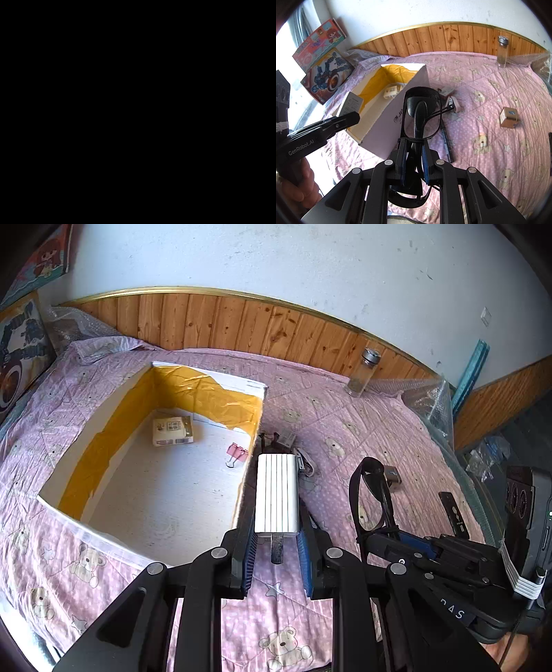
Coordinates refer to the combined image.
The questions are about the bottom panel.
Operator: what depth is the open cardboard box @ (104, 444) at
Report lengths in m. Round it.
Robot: About 0.24 m
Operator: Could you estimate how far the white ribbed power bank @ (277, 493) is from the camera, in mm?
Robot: About 102 mm
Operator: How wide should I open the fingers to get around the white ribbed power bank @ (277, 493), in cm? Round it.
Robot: About 2 cm
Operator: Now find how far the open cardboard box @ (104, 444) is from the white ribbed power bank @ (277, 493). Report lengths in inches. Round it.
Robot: About 12 in
